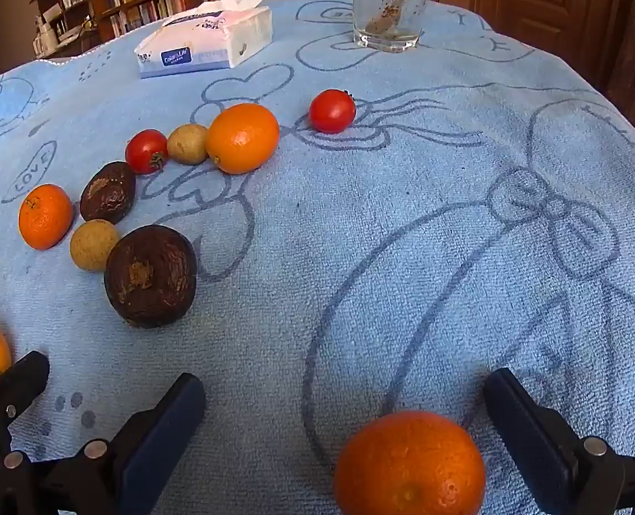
farther item, the surface at [561, 40] vs the surface at [387, 32]: the surface at [561, 40]
the surface at [472, 98] rearward offset from the surface at [590, 182]: 70 millimetres
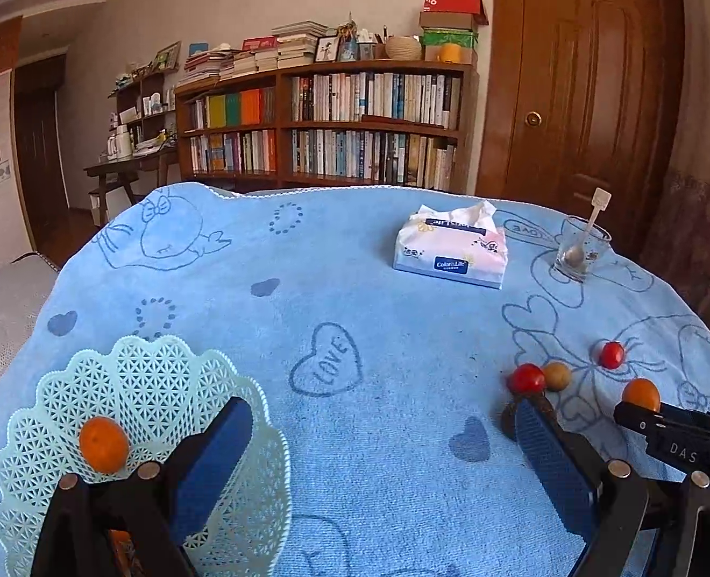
farther item, the surface at [200, 551] vs the surface at [226, 83]: the surface at [226, 83]
the surface at [487, 111] rearward offset from the surface at [329, 329]: 877 millimetres
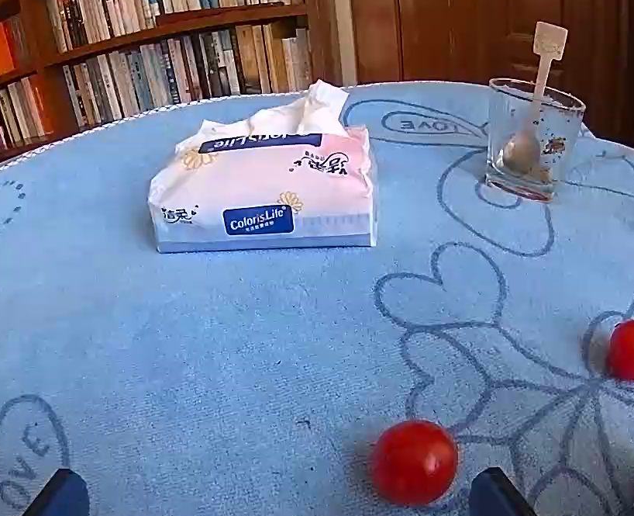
farther item, the surface at [513, 471] vs the surface at [182, 220]: the surface at [182, 220]
the surface at [456, 104] rearward offset from the surface at [149, 354]: 246 millimetres
